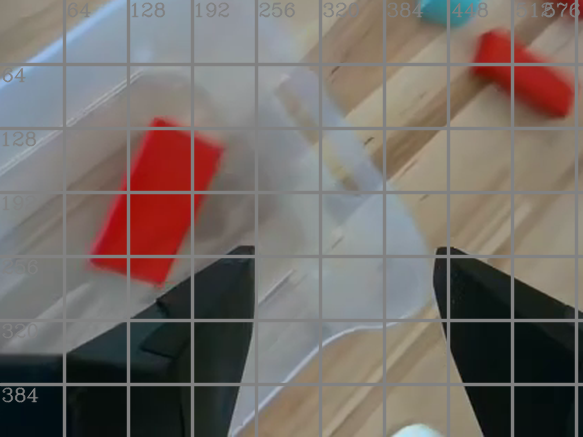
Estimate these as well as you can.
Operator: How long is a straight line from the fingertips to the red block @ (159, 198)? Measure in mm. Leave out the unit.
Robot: 95
